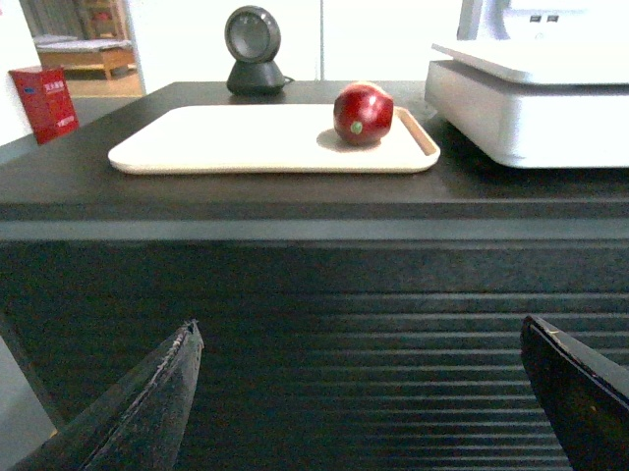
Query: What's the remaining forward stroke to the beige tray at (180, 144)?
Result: 343mm
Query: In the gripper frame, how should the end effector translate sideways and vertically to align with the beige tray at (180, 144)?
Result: left 160mm, then down 53mm
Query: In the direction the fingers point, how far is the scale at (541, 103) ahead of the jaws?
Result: 227mm
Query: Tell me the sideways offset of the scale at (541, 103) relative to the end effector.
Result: right 153mm
